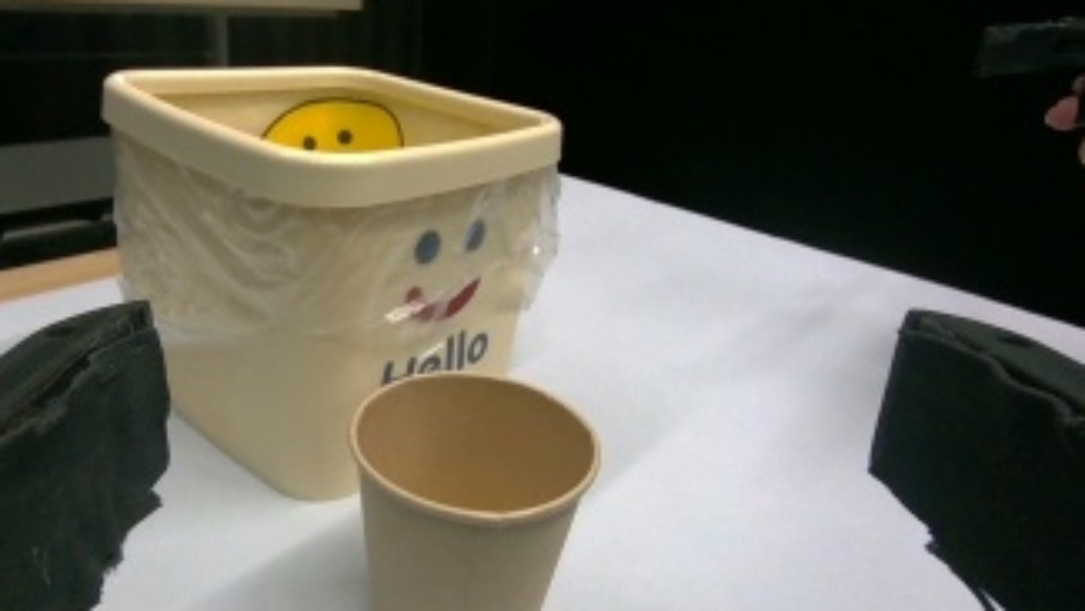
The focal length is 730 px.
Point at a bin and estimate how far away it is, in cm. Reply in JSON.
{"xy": [338, 191], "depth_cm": 23.8}
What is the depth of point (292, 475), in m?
0.299
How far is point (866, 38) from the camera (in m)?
0.871
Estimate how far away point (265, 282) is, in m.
0.261
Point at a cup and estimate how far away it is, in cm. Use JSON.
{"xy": [472, 445], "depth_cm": 25.7}
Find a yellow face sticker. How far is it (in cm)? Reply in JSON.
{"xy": [335, 128], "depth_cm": 40.9}
